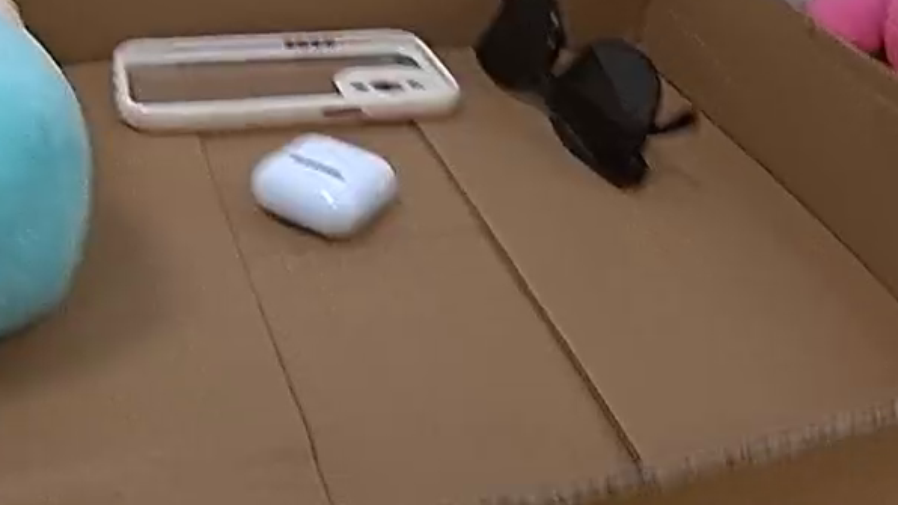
On the screen, to get to the white phone case seen at 284,79, which vertical direction does the white earbud case seen at 324,187 need to take?
=> Up
Fingers open to 3.5 cm. Is the white earbud case seen at 324,187 too wide for them? (yes/no)
=> Yes
Horizontally speaking, does the white phone case seen at 284,79 need to move left or right to be in the middle of the image?
=> Right
